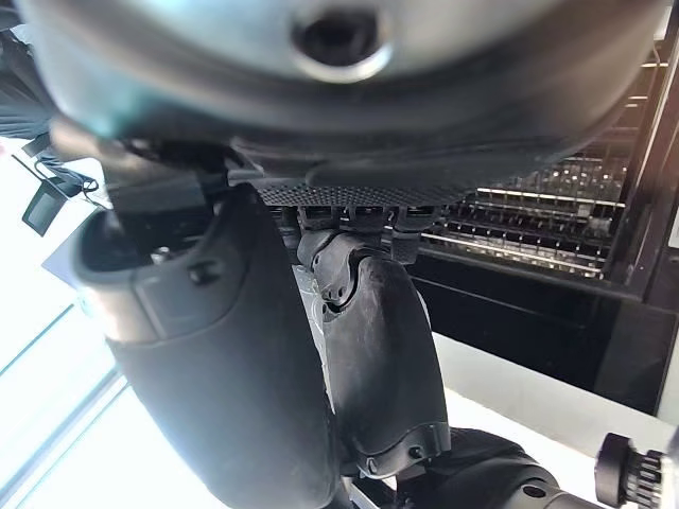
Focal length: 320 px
Compute the depth of the spot at x=365, y=140 in camera coordinates. Tell me briefly.
Answer:
I'd say 5.1 centimeters.
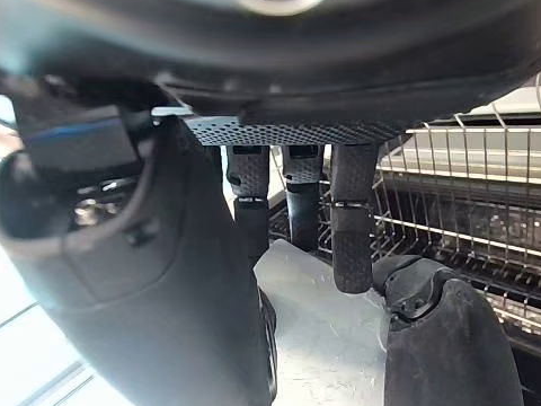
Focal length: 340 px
Compute the depth of the spot at x=257, y=1 in camera coordinates. Tell me briefly.
Answer:
I'd say 4.6 centimeters.
